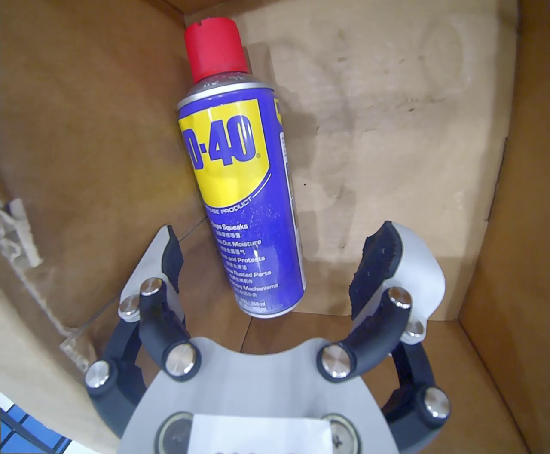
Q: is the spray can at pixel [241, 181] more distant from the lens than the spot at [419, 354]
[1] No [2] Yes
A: 2
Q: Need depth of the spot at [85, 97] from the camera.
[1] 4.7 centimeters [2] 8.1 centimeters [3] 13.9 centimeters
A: 2
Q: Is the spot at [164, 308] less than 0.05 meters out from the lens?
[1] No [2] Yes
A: 1
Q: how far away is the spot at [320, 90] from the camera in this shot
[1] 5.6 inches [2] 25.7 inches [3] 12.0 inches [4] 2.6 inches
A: 1
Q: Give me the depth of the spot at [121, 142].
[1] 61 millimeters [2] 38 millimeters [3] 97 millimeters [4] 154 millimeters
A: 3
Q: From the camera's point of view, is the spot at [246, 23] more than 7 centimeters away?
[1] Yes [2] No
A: 1
